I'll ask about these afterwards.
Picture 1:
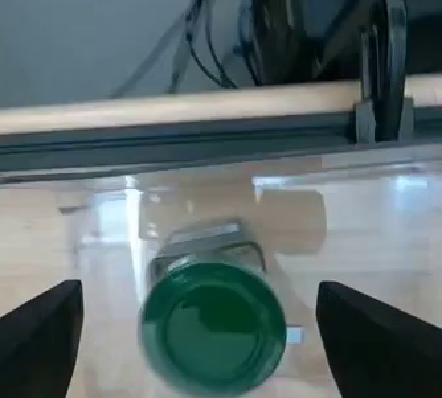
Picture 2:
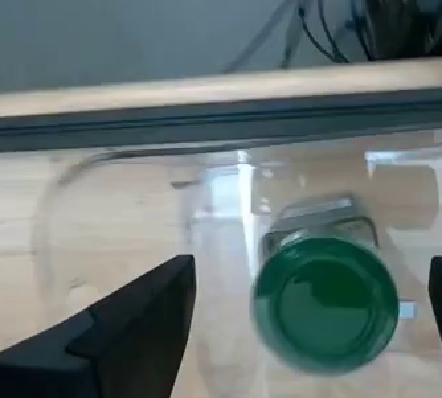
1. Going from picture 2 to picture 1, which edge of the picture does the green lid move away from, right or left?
Right.
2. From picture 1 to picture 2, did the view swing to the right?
No.
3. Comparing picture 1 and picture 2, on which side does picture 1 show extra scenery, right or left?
Right.
